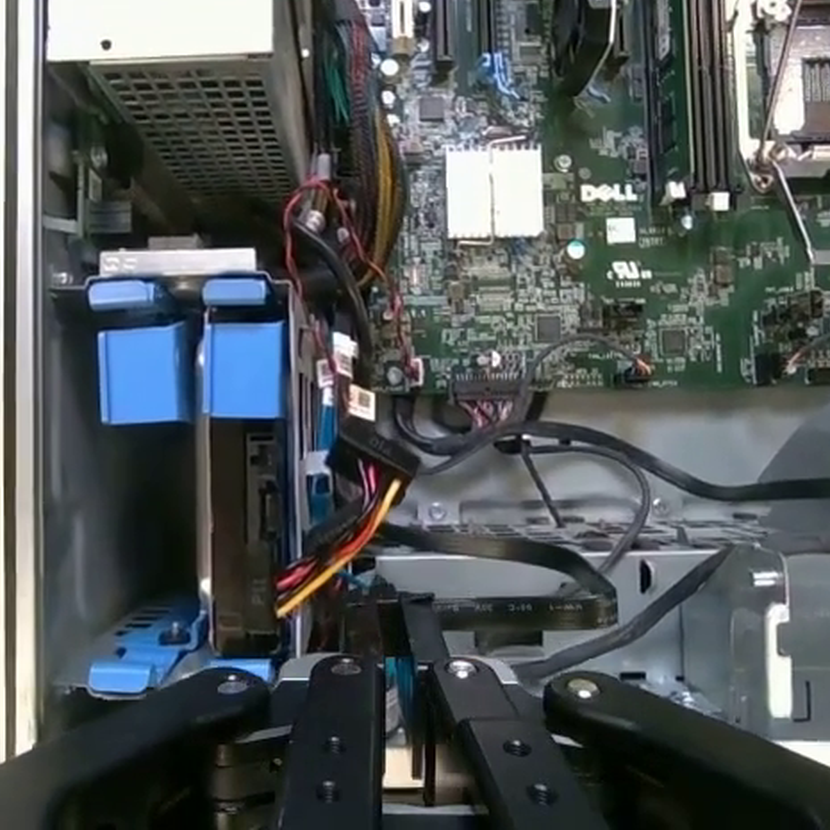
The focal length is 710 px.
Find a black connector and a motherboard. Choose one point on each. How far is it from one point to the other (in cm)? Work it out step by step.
Black connector: pixel (357, 445), depth ~ 18.9 cm
Motherboard: pixel (650, 159), depth ~ 33.3 cm
Gap across the image ~ 19.4 cm
Depth gap = 33.3 - 18.9 = 14.4 cm
Distance = sqrt(gap across the image**2 + depth gap**2) = sqrt(19.4**2 + 14.4**2) = 24.2 cm
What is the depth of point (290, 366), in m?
0.20
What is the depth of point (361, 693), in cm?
10.3
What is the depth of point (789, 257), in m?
0.33
